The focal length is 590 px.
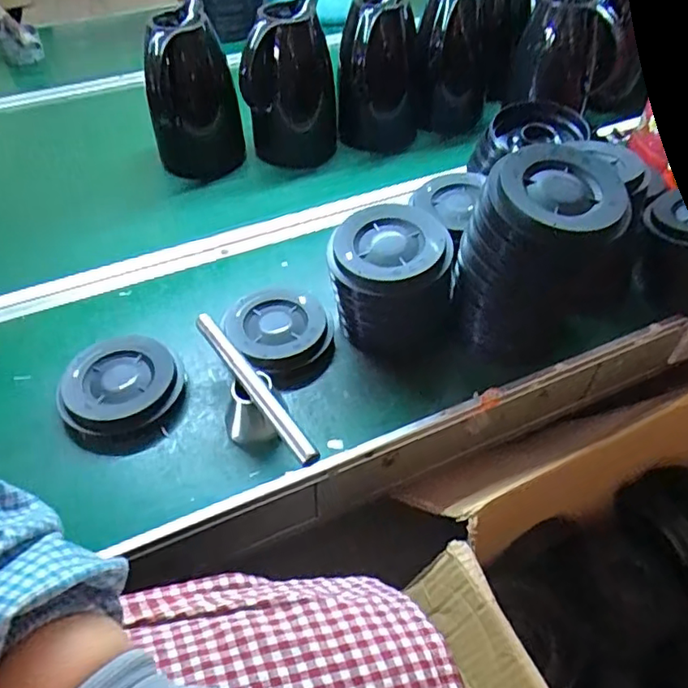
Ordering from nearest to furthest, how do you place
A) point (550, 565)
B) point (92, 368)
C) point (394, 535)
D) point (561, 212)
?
point (561, 212)
point (92, 368)
point (550, 565)
point (394, 535)

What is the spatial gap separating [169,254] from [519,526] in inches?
21.23

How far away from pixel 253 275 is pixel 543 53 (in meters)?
0.580

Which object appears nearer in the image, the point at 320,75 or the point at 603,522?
the point at 603,522

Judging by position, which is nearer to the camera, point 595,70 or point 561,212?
point 561,212

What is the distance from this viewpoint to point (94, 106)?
1.049 m

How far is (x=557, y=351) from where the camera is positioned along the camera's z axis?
0.631m

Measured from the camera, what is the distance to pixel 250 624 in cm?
36.7

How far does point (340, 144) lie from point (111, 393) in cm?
61.2

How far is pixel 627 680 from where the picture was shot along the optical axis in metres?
0.643

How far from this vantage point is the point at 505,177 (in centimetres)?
51.6

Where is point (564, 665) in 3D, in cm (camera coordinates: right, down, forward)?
(24.2, 35.3, 65.1)

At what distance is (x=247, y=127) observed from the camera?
0.945 metres

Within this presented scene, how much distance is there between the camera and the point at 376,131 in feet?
3.382

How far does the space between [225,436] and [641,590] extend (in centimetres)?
50.8

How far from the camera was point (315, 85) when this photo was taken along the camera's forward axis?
3.117 ft

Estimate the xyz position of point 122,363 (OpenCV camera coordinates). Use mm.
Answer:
(-226, 20, 607)

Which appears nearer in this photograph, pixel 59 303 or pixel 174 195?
pixel 59 303

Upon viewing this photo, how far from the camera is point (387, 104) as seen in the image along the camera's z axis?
99.8cm

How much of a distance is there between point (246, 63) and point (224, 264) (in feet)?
1.028

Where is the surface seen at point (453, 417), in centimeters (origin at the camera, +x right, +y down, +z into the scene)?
(11.0, 7.4, 60.0)

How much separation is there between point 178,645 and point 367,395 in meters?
0.312

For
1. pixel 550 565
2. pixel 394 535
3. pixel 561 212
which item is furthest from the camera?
pixel 394 535
